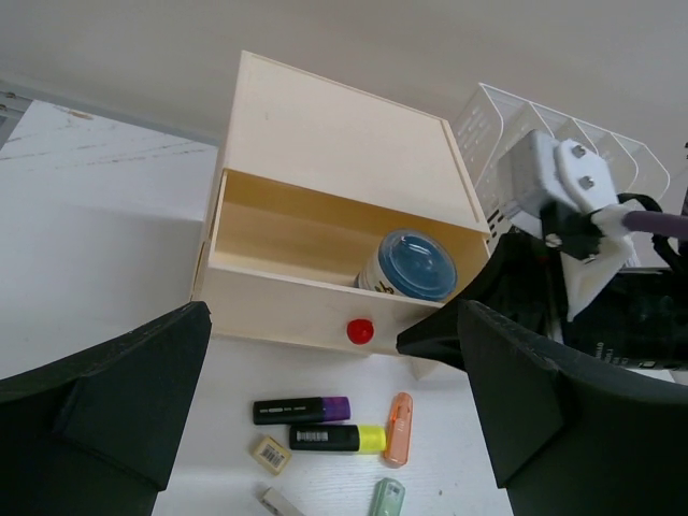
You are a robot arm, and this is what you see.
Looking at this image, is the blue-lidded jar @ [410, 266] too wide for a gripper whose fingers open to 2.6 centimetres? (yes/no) Yes
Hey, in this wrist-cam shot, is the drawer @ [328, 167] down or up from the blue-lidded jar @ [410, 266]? up
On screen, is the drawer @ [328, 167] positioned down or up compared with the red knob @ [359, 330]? up
